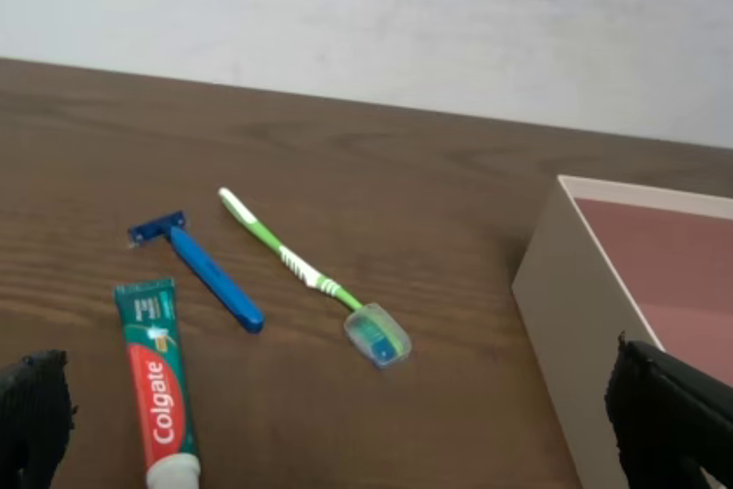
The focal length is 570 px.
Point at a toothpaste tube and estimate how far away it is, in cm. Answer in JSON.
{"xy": [143, 299], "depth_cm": 31.9}
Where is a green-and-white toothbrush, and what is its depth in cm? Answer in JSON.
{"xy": [377, 334], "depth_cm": 31.8}
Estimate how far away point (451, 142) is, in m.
0.57
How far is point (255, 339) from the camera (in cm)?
32.0
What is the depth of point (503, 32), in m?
0.59
